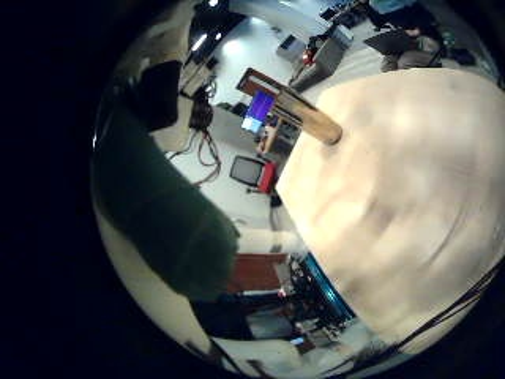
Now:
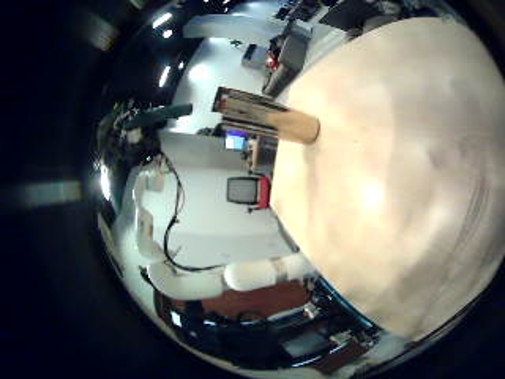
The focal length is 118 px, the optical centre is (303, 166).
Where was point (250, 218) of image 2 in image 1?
[246, 199]
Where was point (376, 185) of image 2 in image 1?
[374, 186]
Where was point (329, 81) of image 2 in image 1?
[359, 99]
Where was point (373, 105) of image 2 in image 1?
[387, 129]
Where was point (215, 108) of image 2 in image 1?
[240, 86]
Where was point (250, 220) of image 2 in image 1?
[245, 200]
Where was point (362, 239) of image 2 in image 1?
[354, 224]
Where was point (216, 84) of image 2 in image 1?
[247, 64]
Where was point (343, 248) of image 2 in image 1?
[337, 230]
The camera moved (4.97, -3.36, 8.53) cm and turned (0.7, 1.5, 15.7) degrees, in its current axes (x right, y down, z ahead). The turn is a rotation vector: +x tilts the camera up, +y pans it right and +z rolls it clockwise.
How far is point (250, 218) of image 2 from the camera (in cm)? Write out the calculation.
Match in image 1: (246, 199)
Lens distortion: too large to triangulate
Depth by eye ≈ 208.4 cm
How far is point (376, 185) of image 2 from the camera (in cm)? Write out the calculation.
Match in image 1: (374, 186)
Lens distortion: too large to triangulate
Depth by eye ≈ 20.5 cm
